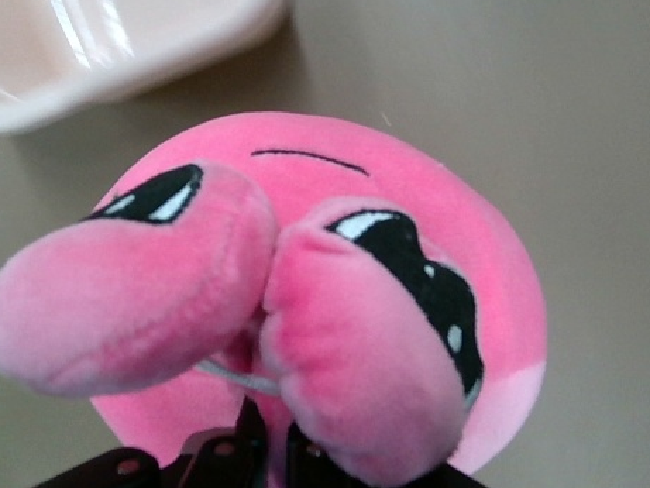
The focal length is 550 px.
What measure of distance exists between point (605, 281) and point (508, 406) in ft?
1.000

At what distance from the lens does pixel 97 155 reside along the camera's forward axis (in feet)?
1.430

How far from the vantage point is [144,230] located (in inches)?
4.27

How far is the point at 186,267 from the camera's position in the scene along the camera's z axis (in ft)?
0.348

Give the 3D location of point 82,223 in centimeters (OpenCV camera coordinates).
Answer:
(-4.9, -0.4, 11.1)

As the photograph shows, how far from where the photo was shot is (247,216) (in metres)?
0.116

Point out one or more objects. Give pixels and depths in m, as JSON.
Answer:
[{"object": "toy", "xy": [436, 226], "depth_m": 0.157}]

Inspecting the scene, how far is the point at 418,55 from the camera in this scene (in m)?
0.396

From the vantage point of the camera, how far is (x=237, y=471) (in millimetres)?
114

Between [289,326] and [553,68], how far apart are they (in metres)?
0.358

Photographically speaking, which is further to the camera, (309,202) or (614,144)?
(614,144)

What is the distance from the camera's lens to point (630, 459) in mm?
445

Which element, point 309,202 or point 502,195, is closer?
point 309,202

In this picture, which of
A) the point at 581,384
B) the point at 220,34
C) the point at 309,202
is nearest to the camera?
the point at 309,202

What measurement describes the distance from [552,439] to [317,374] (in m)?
0.412

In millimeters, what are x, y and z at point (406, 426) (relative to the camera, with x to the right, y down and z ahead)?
(15, 33, 101)

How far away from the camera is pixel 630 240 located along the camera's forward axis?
40.9 centimetres

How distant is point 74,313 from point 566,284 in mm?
398
